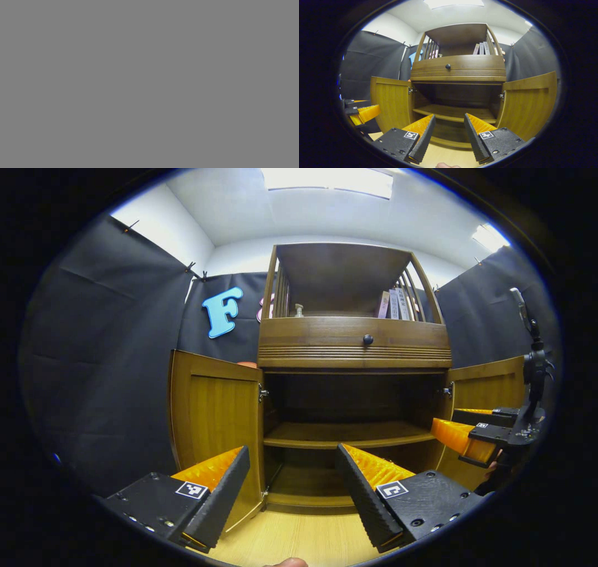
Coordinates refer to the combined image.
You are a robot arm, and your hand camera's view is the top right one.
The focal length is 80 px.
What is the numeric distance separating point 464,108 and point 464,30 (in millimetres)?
780

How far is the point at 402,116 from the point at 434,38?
2.669ft

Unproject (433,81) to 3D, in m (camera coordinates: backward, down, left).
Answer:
(-0.371, -0.025, 0.076)

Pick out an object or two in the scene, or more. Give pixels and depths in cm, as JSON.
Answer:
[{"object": "brown wooden shoe cabinet", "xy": [457, 69], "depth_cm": 33.2}, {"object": "empty shelf", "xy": [455, 113], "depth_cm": 45.6}, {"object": "dark round knob", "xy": [448, 66], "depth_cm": 33.4}]

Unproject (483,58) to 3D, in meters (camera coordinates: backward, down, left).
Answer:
(-0.305, -0.146, -0.163)

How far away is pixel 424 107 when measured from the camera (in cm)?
51.9

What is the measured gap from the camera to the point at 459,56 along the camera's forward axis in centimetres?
34.2

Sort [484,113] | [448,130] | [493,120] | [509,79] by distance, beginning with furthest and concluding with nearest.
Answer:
[509,79] > [448,130] > [484,113] > [493,120]

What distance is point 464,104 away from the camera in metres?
0.63

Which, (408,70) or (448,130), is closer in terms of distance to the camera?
(448,130)

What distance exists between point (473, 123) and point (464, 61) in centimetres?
30.2

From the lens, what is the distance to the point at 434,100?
71.2cm

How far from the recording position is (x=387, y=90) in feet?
0.84

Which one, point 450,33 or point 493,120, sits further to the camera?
point 450,33

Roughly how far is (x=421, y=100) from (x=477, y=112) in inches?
16.30

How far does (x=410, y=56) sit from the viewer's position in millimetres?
953

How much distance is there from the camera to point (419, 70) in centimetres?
40.1

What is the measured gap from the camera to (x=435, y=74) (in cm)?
36.3
